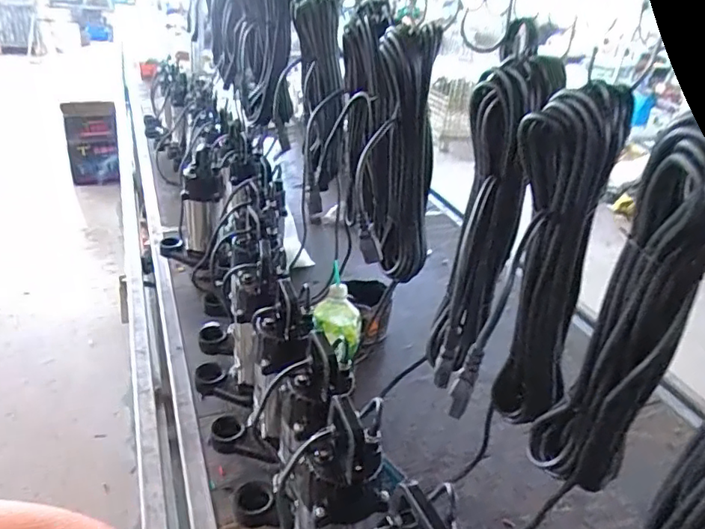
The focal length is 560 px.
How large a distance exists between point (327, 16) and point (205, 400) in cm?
73.3

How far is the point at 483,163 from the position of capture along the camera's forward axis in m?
0.551

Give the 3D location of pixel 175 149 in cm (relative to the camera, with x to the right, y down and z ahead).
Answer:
(-63.8, -41.4, 201.0)

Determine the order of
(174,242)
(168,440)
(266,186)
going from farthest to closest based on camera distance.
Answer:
(168,440) → (174,242) → (266,186)

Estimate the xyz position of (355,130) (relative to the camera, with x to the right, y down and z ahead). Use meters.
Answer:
(0.004, -0.216, 0.897)

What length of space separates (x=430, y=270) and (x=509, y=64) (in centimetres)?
102.4

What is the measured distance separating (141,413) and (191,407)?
3.36 inches

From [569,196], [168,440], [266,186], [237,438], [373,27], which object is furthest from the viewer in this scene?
[168,440]

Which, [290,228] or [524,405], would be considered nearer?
[524,405]

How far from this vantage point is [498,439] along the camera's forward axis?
100.0 cm

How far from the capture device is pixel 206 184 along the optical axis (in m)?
1.309

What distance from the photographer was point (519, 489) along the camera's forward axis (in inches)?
36.88

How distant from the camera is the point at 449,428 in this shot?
101.1 cm

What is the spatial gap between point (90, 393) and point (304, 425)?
1.605 metres

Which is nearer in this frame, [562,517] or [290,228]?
[562,517]

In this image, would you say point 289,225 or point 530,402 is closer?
point 530,402

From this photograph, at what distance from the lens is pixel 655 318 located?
0.408 m

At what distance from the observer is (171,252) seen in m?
1.374

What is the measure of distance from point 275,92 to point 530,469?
0.988 metres

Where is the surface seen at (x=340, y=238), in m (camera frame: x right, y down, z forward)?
(-0.029, -0.064, 1.380)

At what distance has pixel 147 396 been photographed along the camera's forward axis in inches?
39.89

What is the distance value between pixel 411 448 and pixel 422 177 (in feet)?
1.653

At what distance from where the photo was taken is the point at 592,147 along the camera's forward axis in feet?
1.390
